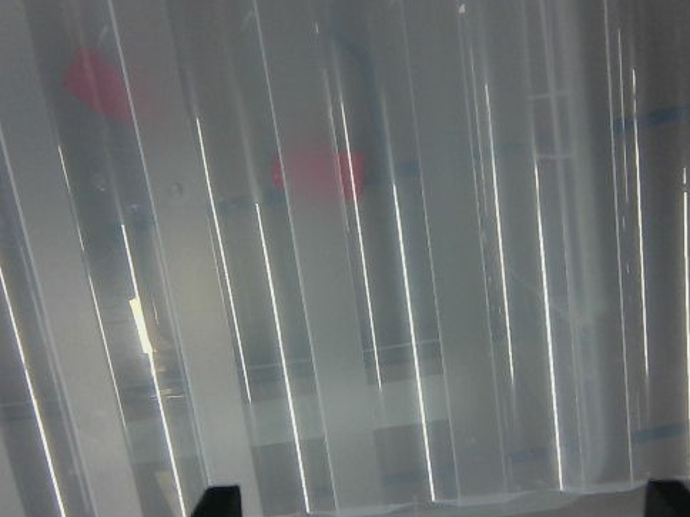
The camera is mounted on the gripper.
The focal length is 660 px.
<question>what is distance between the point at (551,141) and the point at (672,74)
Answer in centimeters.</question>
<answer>~5.8 cm</answer>
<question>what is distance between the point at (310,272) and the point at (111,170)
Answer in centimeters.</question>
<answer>~10.0 cm</answer>
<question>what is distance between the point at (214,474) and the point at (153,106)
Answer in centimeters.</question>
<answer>~17.9 cm</answer>
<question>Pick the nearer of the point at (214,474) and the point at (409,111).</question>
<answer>the point at (409,111)</answer>
